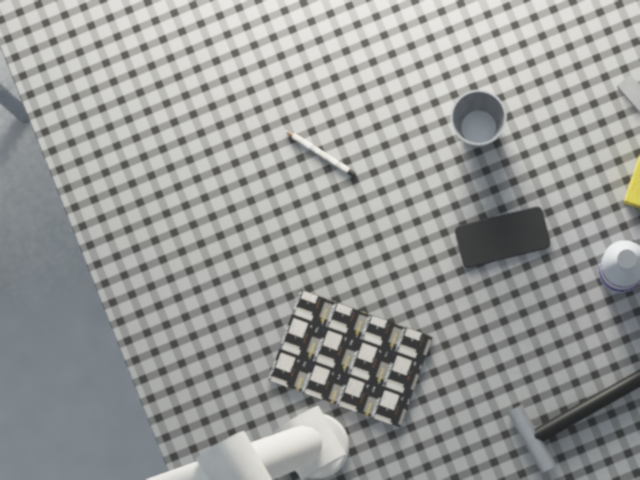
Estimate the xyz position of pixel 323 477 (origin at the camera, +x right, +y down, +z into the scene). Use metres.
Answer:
(0.006, 0.377, 3.916)

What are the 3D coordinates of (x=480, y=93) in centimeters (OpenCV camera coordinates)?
(25.3, -23.1, 389.8)

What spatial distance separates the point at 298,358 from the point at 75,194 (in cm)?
45.4

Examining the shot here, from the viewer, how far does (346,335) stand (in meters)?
3.957

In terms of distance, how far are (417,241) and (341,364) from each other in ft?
0.765

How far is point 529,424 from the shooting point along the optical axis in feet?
12.817

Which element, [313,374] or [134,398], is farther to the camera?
[134,398]

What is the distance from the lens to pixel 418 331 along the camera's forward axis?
12.962 ft

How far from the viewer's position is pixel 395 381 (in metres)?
3.943

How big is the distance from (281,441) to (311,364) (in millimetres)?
355

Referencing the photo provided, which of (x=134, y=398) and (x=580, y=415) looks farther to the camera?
(x=134, y=398)

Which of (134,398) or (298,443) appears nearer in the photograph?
(298,443)

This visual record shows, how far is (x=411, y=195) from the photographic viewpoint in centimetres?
398.5

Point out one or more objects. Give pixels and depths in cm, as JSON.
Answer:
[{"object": "pencil", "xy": [322, 154], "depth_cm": 399.3}, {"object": "cup", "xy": [478, 117], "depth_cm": 398.8}]

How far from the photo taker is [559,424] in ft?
12.802

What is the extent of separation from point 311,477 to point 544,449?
37.1cm

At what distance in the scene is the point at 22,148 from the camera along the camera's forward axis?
4.702 metres

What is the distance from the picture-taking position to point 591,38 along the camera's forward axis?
399.5 cm
